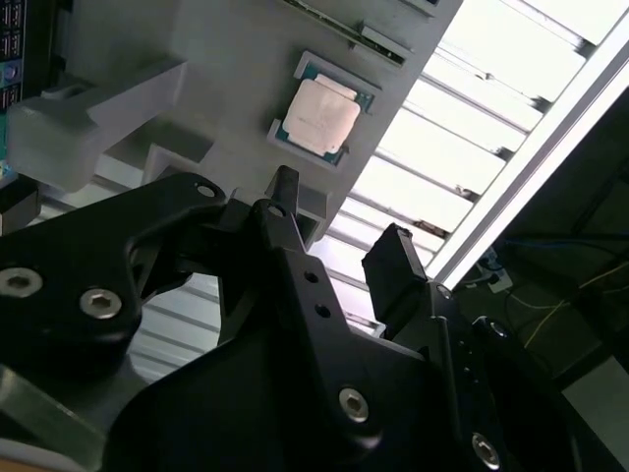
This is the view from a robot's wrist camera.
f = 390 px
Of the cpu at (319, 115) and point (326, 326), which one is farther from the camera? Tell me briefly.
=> The cpu at (319, 115) sits farther back.
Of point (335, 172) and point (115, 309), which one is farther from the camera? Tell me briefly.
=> Point (335, 172) sits farther back.
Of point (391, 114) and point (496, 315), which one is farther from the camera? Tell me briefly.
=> Point (496, 315) sits farther back.
